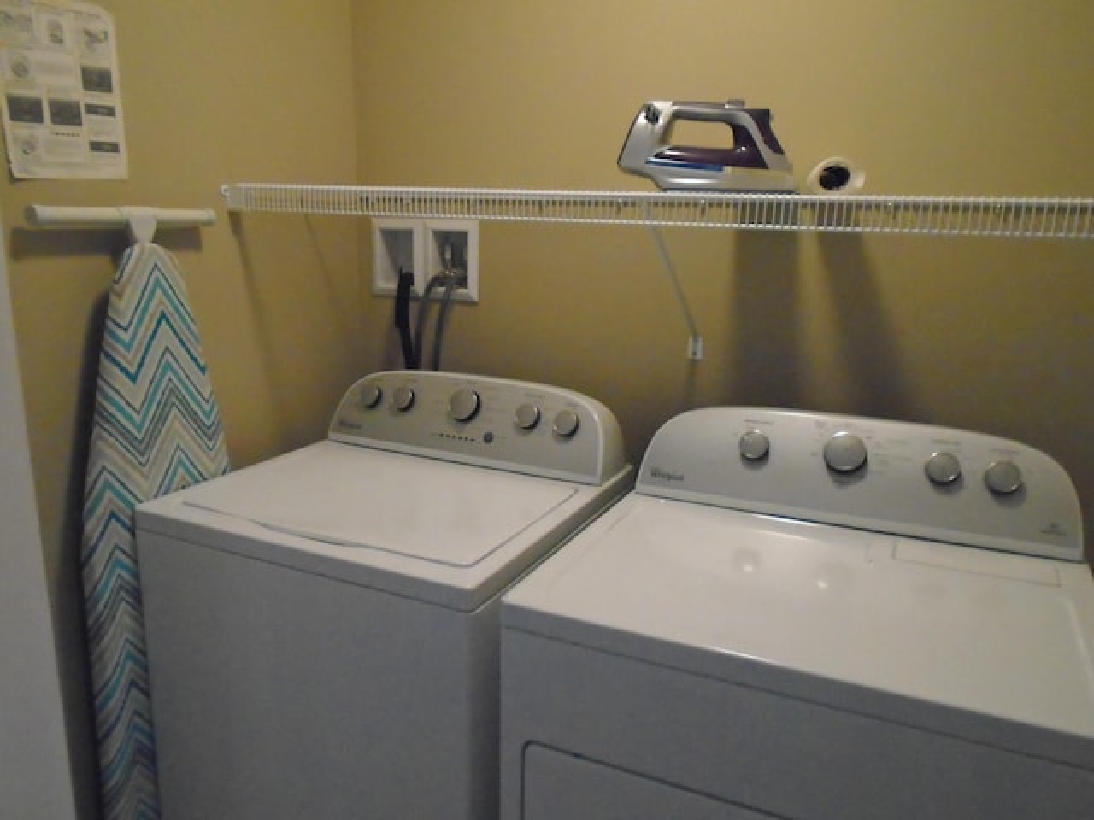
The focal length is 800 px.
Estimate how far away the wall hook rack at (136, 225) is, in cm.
125.7
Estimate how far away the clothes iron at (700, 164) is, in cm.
122.9
